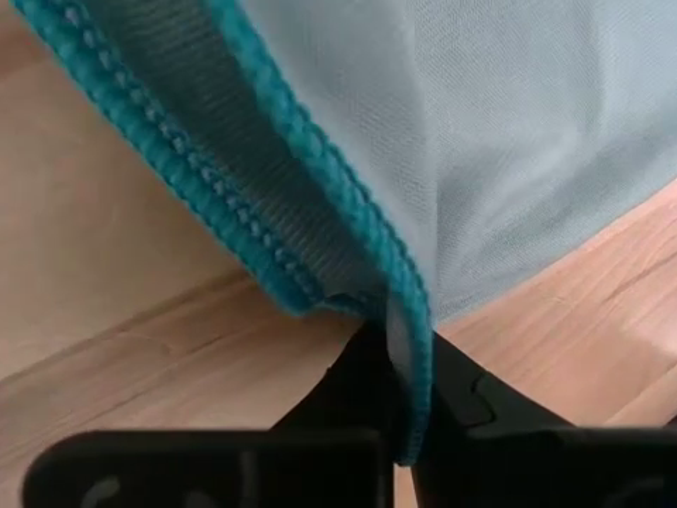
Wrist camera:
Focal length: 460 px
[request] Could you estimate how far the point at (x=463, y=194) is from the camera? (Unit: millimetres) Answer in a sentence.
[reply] That's 98 millimetres.
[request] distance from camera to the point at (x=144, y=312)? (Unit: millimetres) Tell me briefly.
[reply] Around 69 millimetres.
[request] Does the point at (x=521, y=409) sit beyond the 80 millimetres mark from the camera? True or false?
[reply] false
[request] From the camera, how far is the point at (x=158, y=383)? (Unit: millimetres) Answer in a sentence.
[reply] I'd say 75 millimetres.
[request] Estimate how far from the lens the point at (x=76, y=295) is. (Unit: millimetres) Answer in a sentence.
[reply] I'd estimate 65 millimetres.
